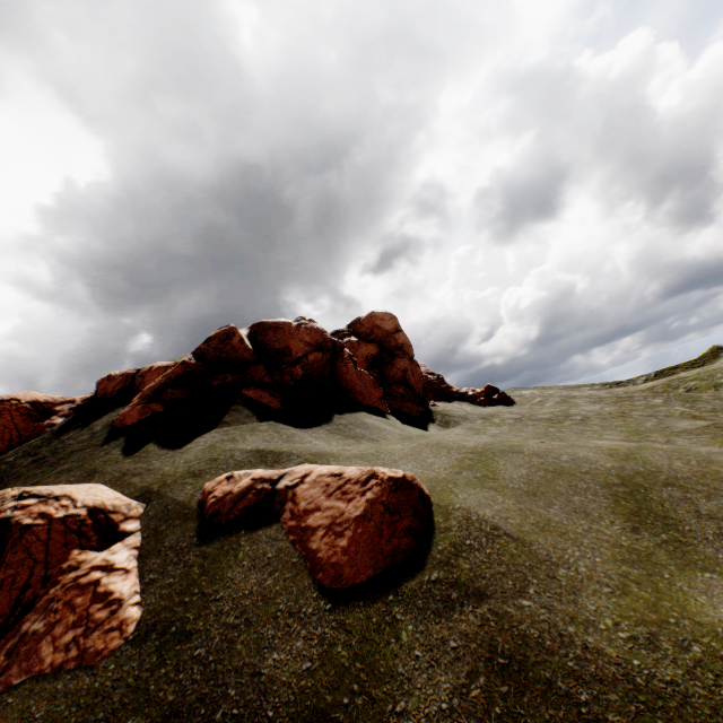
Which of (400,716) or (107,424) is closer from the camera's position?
(400,716)

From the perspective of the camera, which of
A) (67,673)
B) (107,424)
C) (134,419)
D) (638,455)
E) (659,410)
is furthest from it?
(659,410)

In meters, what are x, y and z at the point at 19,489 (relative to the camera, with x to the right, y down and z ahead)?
(-7.47, 2.80, 7.91)

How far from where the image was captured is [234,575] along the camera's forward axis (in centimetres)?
609

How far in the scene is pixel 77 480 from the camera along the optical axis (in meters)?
10.5

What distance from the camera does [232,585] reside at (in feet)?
19.4

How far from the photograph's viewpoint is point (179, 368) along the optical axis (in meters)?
14.8

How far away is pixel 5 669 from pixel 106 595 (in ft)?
4.79

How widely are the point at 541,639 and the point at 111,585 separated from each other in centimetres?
688

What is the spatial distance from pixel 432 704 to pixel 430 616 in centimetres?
98

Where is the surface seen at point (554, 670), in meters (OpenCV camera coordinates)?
(2.18, 3.50, 4.10)

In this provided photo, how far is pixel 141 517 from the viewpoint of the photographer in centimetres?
805

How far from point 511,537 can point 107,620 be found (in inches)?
263

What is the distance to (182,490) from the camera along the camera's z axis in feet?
28.3

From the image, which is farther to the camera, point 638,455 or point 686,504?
point 638,455

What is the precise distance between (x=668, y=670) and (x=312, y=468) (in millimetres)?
6102

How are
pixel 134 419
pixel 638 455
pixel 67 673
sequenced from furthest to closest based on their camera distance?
pixel 134 419 → pixel 638 455 → pixel 67 673

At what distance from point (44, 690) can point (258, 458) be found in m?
5.41

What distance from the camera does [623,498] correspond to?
7965 millimetres

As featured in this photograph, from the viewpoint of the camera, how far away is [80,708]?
478 cm

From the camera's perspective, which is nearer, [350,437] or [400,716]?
[400,716]

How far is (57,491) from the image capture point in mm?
7941

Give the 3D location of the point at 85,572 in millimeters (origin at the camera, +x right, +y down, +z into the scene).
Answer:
(-5101, 3891, 6676)
